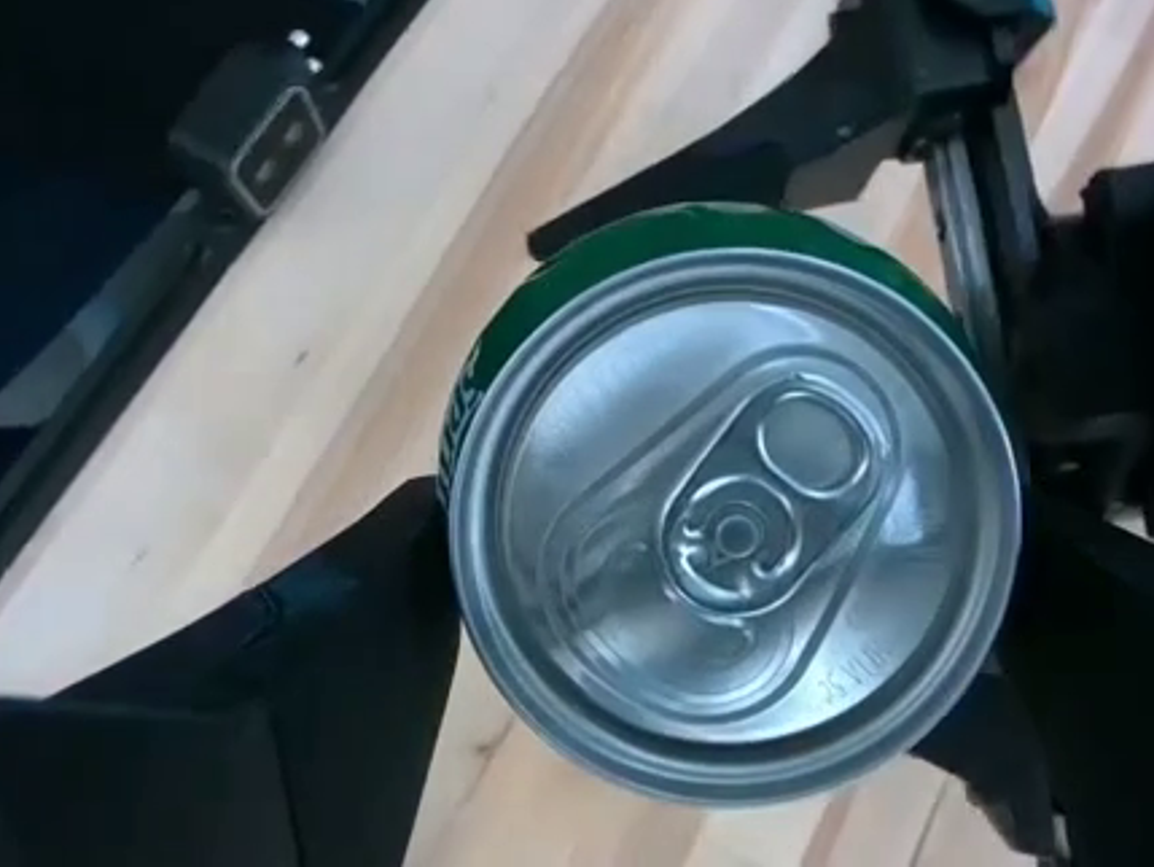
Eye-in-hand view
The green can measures 0.058 meters across.
